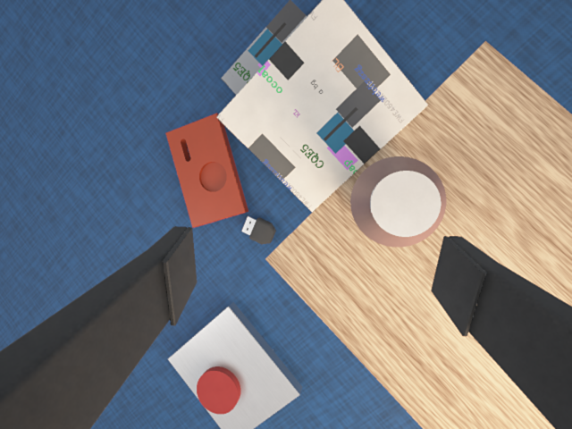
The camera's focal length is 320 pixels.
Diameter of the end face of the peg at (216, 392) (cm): 3.9
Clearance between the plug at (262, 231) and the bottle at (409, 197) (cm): 6.8
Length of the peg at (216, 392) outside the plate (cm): 0.7
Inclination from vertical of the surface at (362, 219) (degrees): 30
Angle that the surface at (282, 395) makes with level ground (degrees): 0
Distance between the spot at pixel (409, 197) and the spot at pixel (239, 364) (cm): 21.4
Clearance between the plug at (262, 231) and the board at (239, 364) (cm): 6.1
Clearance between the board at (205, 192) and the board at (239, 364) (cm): 7.4
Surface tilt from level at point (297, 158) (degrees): 19
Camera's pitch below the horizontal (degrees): 76
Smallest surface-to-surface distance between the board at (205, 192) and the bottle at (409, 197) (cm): 9.0
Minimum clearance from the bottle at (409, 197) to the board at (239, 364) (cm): 13.3
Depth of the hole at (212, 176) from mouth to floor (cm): 0.3
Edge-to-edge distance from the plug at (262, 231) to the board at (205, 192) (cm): 0.4
